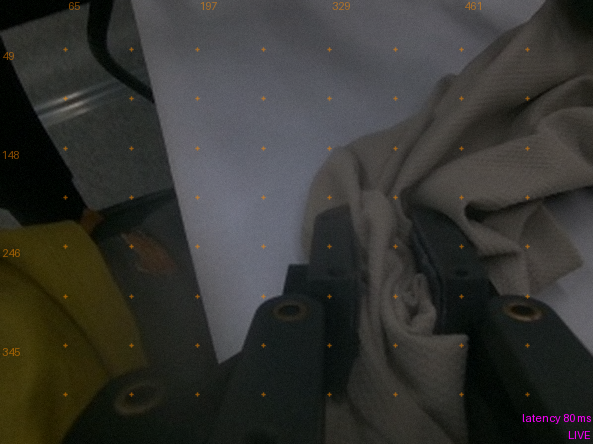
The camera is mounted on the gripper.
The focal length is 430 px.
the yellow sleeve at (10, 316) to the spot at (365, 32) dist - 8.2 in.
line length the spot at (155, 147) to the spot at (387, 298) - 44.6 in.
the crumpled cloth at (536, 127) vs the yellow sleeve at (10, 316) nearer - The crumpled cloth.
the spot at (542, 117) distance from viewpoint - 3.7 in.
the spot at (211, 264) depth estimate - 4.4 in.
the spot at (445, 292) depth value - 2.9 in.
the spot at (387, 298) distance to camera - 3.3 in.
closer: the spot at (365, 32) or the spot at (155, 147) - The spot at (365, 32).
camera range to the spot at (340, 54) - 6.4 in.
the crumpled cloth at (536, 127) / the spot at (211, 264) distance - 3.3 in.
